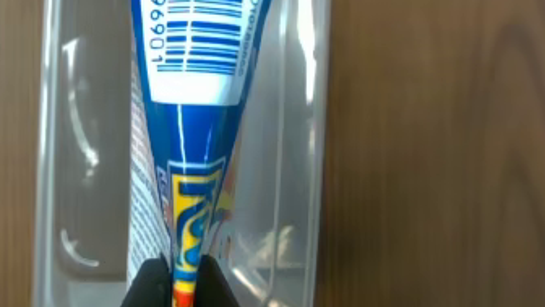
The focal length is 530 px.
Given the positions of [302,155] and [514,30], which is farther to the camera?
[514,30]

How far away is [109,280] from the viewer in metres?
0.32

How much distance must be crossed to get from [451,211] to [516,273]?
8.2cm

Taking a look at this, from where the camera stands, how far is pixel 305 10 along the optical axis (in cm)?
35.9

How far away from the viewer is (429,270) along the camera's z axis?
0.42 m

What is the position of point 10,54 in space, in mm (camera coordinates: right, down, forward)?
(-152, -57, 283)

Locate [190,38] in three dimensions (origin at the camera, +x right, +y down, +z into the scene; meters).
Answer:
(-0.013, -0.018, 0.079)

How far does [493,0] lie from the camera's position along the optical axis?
0.42m

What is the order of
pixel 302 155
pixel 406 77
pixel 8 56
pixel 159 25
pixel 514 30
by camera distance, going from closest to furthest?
1. pixel 159 25
2. pixel 8 56
3. pixel 302 155
4. pixel 406 77
5. pixel 514 30

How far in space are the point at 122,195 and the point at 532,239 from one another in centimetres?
33.0

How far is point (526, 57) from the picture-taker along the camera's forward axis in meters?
0.44

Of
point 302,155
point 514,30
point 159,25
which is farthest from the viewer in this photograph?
point 514,30

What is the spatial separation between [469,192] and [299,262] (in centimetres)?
14.8

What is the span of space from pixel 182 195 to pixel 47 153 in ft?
0.81

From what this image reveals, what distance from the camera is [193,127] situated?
0.263ft

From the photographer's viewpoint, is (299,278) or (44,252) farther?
(299,278)

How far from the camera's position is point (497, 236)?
44.8 cm

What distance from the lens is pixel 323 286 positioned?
0.39m

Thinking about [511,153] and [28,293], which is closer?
[28,293]

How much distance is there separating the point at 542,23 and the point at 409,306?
243 mm

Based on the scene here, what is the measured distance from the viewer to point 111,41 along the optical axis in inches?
12.08

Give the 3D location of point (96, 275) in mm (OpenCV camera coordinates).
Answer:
(-109, 75, 319)
